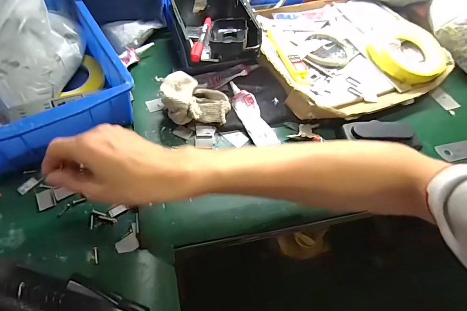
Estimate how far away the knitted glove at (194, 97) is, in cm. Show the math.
Endpoints: (159, 87), (225, 123)
Real size ≈ 10.6 cm
Apparent size = sqrt((225 - 159)^2 + (123 - 87)^2) = 75 px
Focal length ≈ 290 px
Depth = focal length * real size / apparent size = 290 * 10.6 / 75 = 41.0 cm
